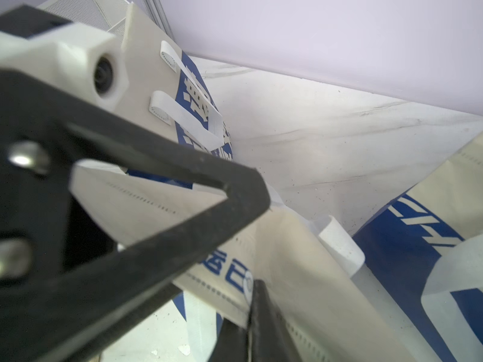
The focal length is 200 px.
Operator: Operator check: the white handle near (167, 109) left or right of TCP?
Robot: Left.
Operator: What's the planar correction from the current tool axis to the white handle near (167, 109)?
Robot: Left 90 mm, up 50 mm.
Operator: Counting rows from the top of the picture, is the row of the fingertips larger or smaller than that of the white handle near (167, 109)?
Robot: Larger.
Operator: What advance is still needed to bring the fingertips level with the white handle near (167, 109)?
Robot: About 166 mm.
